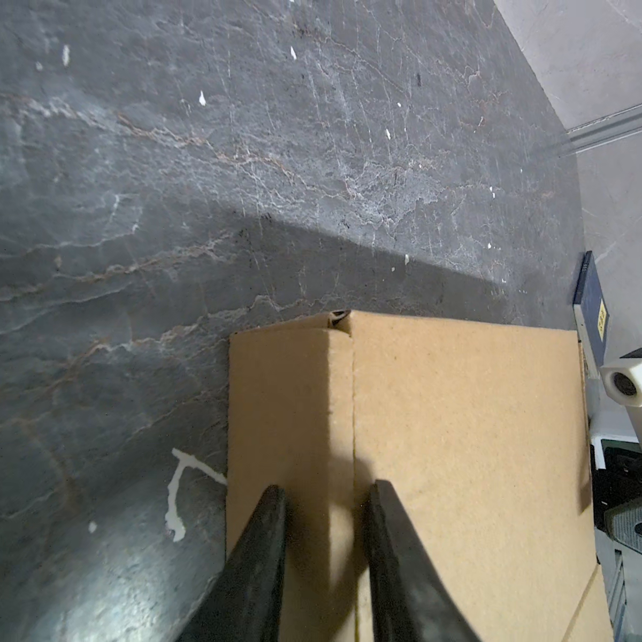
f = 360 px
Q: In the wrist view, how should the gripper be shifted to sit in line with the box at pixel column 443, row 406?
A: 1.7 in right, 0.1 in up
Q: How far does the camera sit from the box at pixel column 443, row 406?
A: 4.9 in
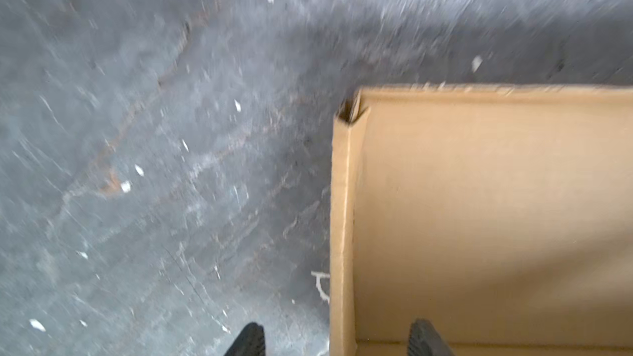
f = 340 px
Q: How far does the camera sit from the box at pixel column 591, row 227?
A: 8.1 in
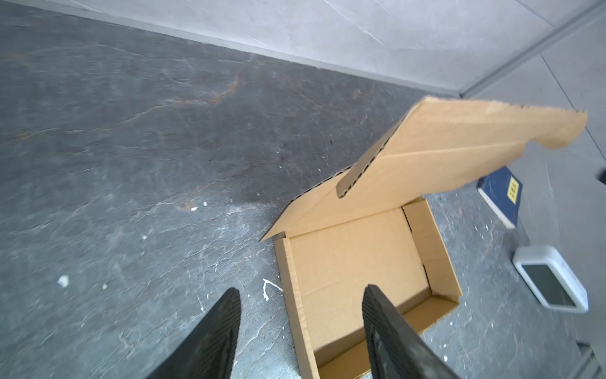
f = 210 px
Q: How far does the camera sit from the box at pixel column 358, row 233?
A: 14.4 in
